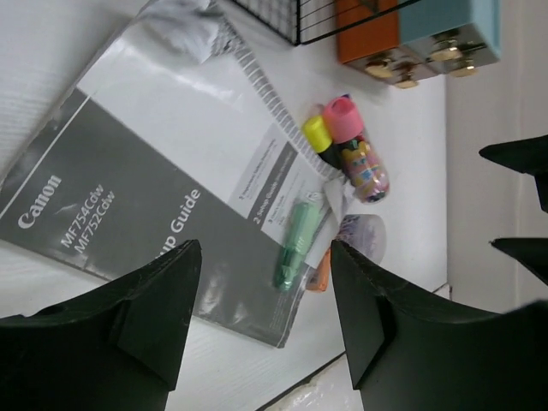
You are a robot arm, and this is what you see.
The distance from the fingertips to the thin grey setup-guide booklet at (166, 150) is 4.6 in.
With respect to the gripper tips, the lateral displacement of the rack at (303, 21) is 1.4 in right.
The forward distance from the fingertips along the gripper's pointing direction to the rack at (303, 21) is 11.8 in.
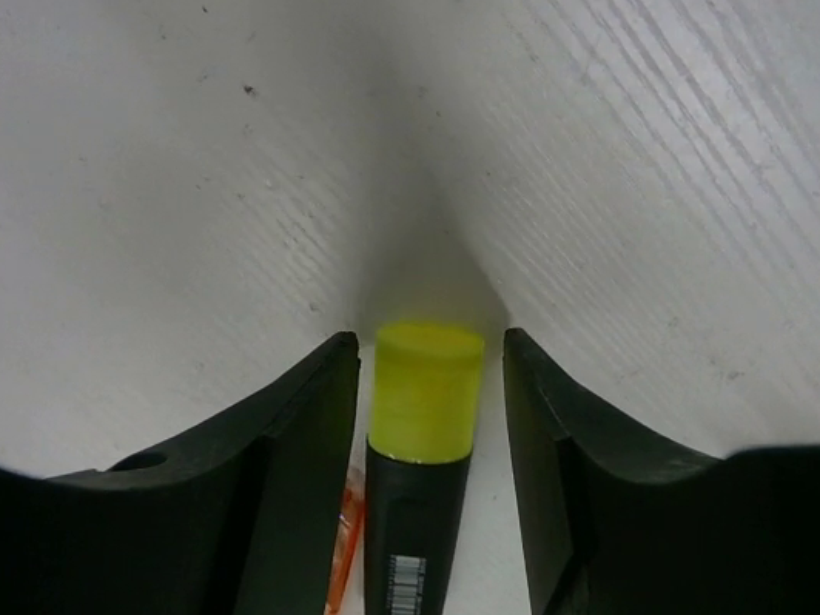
The distance from the fingertips to the yellow-capped black marker at (429, 366) is 0.3 in.
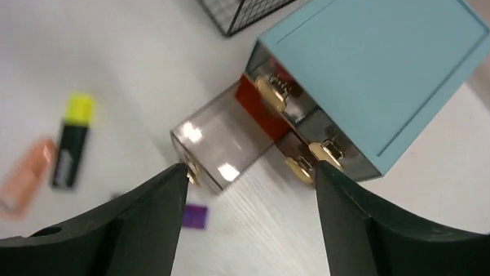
The distance from the fingertips to the teal-topped drawer box at (361, 66) is 7.6 in.
